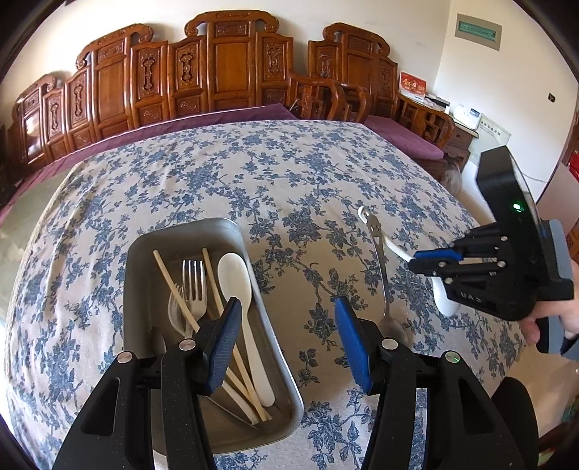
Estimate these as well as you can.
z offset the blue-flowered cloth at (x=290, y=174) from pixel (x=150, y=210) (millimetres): 92
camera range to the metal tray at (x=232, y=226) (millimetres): 224
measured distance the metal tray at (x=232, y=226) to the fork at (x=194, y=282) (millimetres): 69
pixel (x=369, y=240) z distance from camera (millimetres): 301
